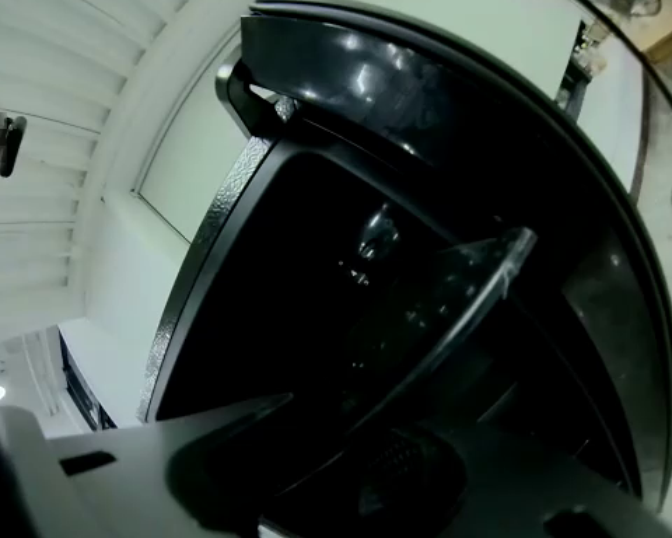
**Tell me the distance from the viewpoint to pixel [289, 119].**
The camera is 0.112 m from pixel [289, 119].

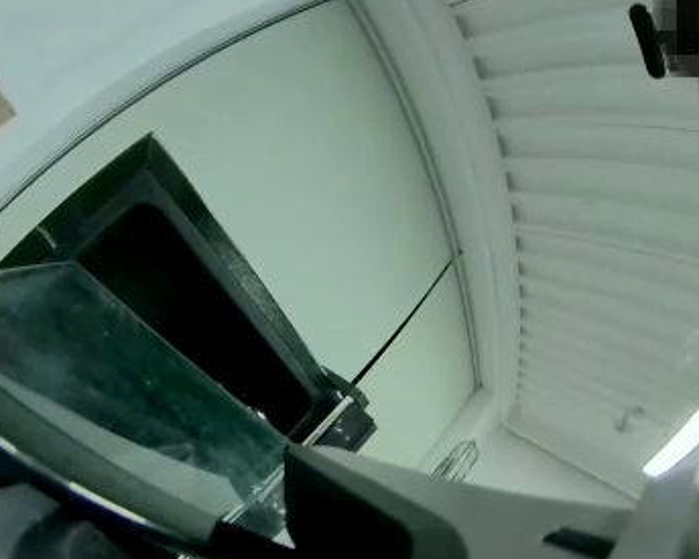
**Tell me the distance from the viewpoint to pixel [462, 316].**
The camera is 2.562 m from pixel [462, 316].

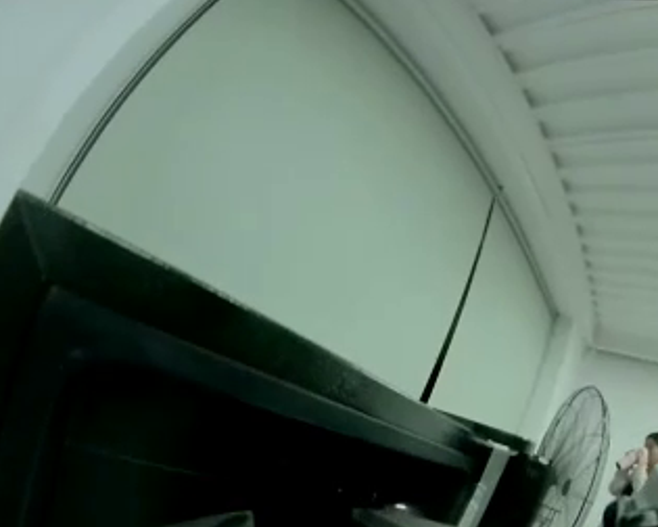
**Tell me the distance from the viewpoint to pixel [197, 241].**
The camera is 0.893 m from pixel [197, 241].

